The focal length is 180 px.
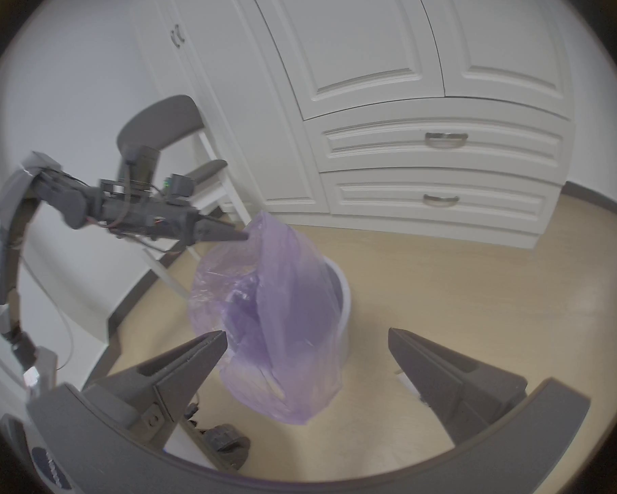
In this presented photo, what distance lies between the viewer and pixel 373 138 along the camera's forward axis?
0.428m

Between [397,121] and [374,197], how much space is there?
254 mm

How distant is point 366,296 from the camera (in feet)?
1.606

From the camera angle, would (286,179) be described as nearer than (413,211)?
No

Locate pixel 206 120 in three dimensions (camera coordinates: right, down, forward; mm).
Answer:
(-462, -574, 617)

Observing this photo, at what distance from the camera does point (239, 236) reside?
234mm

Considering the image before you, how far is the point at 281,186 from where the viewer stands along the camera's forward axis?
73.1 centimetres

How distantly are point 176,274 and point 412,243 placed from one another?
1.248 m

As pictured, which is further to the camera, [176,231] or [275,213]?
[275,213]

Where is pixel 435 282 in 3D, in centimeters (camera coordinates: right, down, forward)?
(36.9, 10.4, 44.3)

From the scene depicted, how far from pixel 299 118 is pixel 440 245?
2.053ft

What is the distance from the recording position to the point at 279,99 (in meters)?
0.452

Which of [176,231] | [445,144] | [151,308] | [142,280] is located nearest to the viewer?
[176,231]

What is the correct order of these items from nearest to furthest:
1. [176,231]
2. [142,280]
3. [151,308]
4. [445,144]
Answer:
[176,231]
[445,144]
[151,308]
[142,280]

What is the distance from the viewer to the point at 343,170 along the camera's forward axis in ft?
1.803

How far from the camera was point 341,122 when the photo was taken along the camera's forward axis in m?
0.435

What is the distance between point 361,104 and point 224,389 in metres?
0.864

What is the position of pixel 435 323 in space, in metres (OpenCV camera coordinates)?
(0.319, 0.192, 0.366)

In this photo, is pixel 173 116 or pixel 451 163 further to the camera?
pixel 173 116

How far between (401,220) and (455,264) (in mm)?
233

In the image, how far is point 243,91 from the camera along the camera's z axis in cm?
46.6

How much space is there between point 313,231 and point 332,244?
0.142 m

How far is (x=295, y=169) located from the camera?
0.632 m
